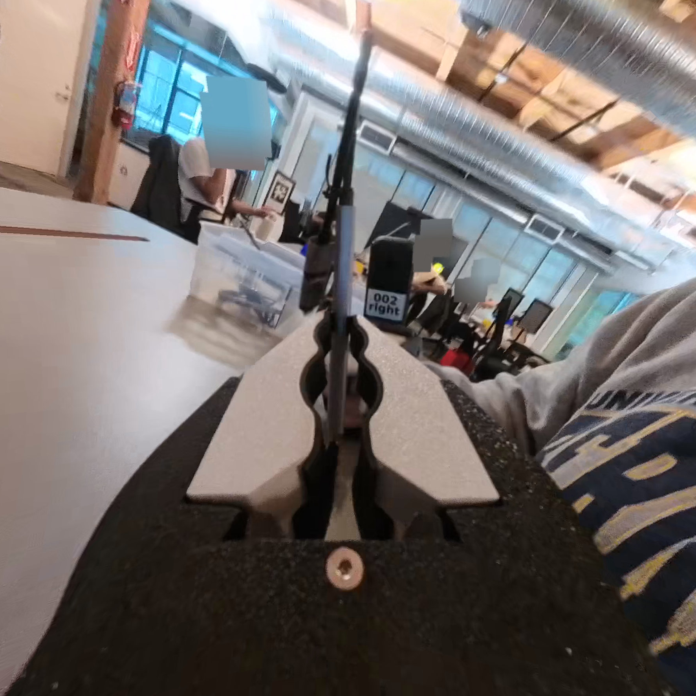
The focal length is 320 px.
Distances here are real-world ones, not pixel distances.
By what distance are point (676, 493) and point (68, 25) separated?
223.72 inches

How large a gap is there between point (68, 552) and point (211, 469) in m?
0.123

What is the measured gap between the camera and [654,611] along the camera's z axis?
171 millimetres

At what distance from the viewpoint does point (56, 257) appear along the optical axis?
36.1cm

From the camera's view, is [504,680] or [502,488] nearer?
[504,680]

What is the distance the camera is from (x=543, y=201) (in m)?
4.979

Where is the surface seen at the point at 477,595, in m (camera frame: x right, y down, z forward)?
(0.019, 0.037, 0.047)

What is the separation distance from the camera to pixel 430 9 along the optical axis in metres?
3.446

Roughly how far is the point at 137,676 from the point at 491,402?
40.5cm

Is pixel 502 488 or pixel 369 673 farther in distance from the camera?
pixel 502 488

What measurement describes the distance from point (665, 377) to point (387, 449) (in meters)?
0.304

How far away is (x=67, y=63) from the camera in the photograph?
3460mm

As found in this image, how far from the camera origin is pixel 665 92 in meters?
2.115

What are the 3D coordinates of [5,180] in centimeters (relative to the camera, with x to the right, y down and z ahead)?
(-315.5, -154.7, 283.3)

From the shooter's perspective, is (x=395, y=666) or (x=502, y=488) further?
(x=502, y=488)

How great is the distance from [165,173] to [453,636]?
2.542 metres

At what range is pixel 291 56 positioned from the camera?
443.3 centimetres

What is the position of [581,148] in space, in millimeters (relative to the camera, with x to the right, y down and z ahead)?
(3190, -2739, 4420)

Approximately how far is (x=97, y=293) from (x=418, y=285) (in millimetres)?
3079

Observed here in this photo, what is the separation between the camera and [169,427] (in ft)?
0.706

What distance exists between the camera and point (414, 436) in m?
0.077
